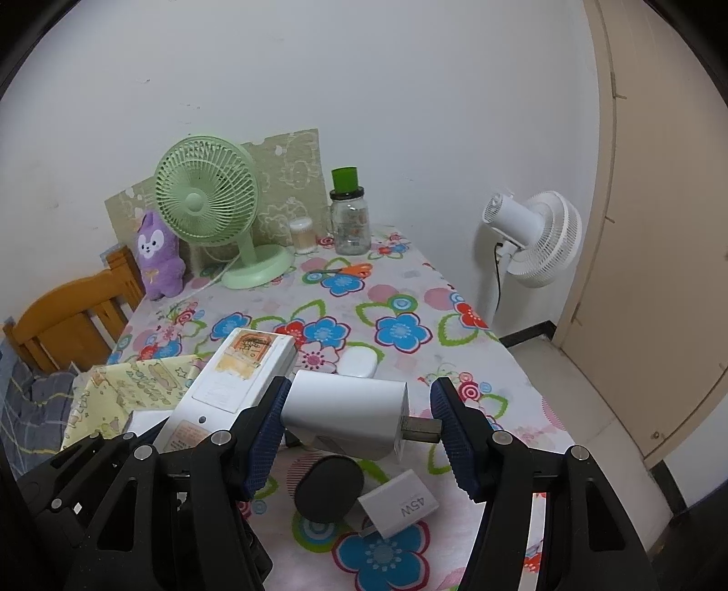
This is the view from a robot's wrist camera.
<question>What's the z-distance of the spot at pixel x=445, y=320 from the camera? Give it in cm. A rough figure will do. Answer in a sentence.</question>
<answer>I'd estimate 41 cm.</answer>
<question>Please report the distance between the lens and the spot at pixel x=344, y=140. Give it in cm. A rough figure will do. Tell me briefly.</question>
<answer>Approximately 58 cm.</answer>
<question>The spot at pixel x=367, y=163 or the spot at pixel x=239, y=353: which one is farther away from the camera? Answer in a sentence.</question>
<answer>That would be the spot at pixel x=367, y=163.</answer>
